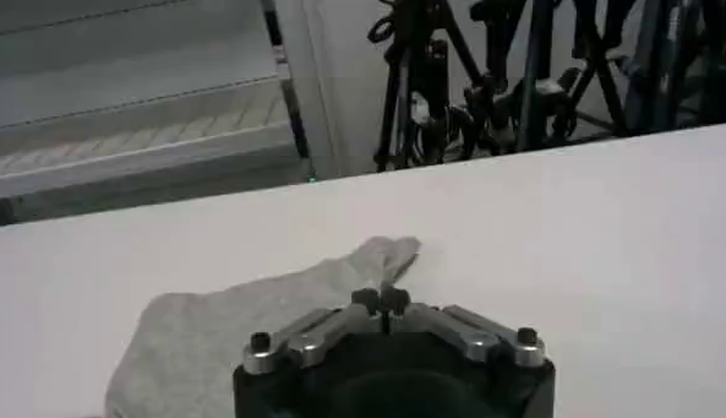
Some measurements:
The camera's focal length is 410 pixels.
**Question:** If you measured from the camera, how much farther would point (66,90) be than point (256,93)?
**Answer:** ~22.6 cm

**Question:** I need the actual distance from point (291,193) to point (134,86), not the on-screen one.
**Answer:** ~94.0 cm

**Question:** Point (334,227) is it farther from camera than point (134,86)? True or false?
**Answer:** false

